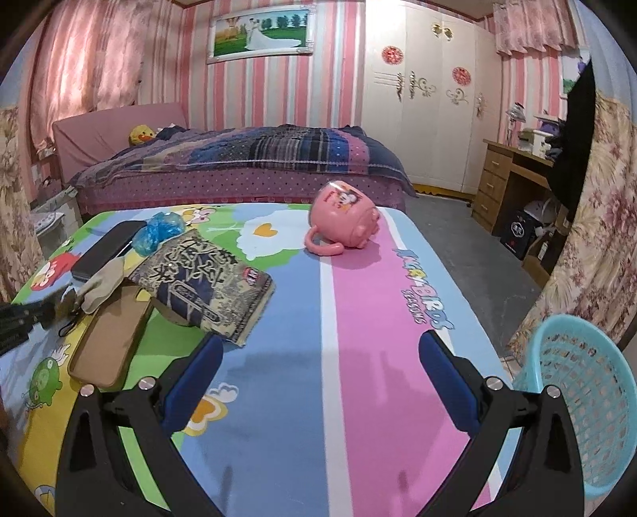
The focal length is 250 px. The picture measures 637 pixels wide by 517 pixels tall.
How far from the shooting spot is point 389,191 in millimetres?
992

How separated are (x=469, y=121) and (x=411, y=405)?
2784mm

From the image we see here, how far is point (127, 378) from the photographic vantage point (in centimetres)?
13.9

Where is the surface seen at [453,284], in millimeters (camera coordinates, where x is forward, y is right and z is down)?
(272, 166, 29)

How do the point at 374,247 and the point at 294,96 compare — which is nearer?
the point at 374,247

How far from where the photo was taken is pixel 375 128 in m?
2.05

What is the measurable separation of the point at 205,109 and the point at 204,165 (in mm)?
2293

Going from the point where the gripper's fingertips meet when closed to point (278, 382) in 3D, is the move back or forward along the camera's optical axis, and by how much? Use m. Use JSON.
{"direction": "forward", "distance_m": 0.034}

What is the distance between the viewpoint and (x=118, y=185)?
1.00 metres

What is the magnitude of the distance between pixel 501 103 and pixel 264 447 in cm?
317.9

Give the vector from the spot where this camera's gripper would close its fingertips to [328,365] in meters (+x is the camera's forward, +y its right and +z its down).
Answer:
(0.049, 0.006, 0.044)

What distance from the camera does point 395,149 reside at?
2.15m

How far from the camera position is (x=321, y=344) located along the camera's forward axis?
0.637ft

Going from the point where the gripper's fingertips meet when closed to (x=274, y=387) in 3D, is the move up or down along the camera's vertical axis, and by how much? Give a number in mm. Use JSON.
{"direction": "down", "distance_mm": 55}

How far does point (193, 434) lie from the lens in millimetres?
118

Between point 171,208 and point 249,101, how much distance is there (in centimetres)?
277.6

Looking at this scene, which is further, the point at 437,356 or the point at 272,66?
the point at 272,66

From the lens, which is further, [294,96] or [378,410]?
[294,96]

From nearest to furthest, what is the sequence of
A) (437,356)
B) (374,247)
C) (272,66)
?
(437,356) → (374,247) → (272,66)

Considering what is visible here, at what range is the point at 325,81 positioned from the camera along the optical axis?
229.3 centimetres

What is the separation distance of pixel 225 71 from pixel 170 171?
228.4 cm

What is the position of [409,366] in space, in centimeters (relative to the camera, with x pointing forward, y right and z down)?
(17.5, 7.2, 8.4)

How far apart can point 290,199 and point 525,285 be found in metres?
1.42

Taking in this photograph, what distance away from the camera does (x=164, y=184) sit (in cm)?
101.5

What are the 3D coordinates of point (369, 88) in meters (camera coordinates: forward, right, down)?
(1.844, 0.466, -1.612)

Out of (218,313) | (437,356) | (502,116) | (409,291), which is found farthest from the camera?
(502,116)

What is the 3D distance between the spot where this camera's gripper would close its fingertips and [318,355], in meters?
0.07
